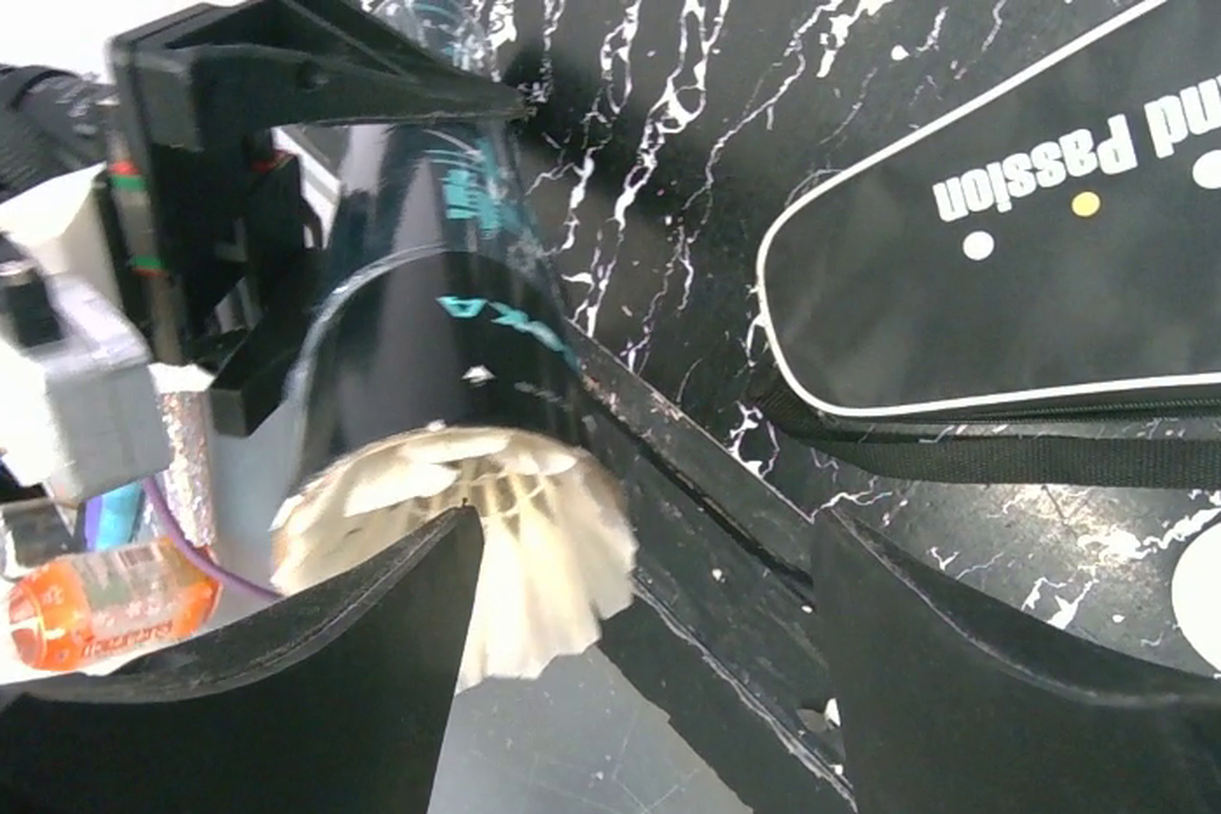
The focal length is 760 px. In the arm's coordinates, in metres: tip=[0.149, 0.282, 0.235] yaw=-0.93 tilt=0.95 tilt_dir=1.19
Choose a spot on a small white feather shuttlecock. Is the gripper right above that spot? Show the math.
Small white feather shuttlecock: pixel (535, 484)
Going straight down, the gripper lands at: (644, 528)
Gap right in the picture ≈ -0.012 m
Gap up in the picture ≈ 0.009 m
Picture right, in the arm's axes = (cos(yaw), sin(yaw)) = (cos(-0.93), sin(-0.93)) = (0.598, -0.802)
Picture up, in the arm's axes = (-sin(yaw), cos(yaw)) = (0.802, 0.598)
Move = gap right × picture right + gap up × picture up = -0.012 × (0.598, -0.802) + 0.009 × (0.802, 0.598) = (0.000, 0.015) m
New position = tip + move = (0.149, 0.282) + (0.000, 0.015) = (0.149, 0.297) m
Distance to move = √(0.000² + 0.015²) = 0.015 m
Lined up (within 0.02 m)? 0.015 < 0.02, so yes
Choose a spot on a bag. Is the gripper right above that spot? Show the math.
Bag: pixel (1101, 254)
Going straight down, the gripper lands at: (644, 528)
Gap right in the picture ≈ 0.055 m
Gap up in the picture ≈ 0.070 m
Picture right, in the arm's axes = (cos(yaw), sin(yaw)) = (cos(-0.93), sin(-0.93)) = (0.598, -0.802)
Picture up, in the arm's axes = (-sin(yaw), cos(yaw)) = (0.802, 0.598)
Move = gap right × picture right + gap up × picture up = 0.055 × (0.598, -0.802) + 0.070 × (0.802, 0.598) = (0.089, -0.002) m
New position = tip + move = (0.149, 0.282) + (0.089, -0.002) = (0.238, 0.280) m
Distance to move = √(0.089² + (-0.002)²) = 0.089 m
Lined up (within 0.02 m)? 0.089 ≥ 0.02, so no
